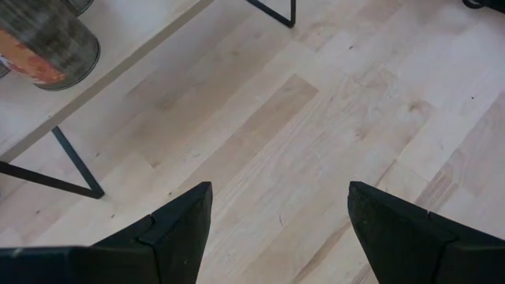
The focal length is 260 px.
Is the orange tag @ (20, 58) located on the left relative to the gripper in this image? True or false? True
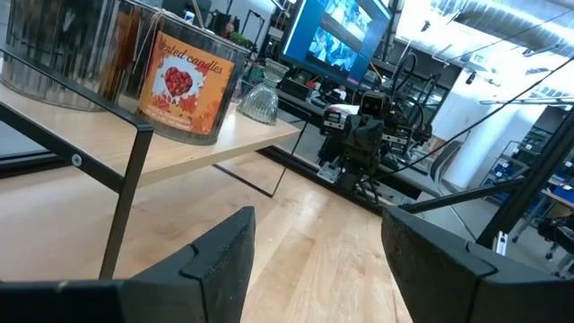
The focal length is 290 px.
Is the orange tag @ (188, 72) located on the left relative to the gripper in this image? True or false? True
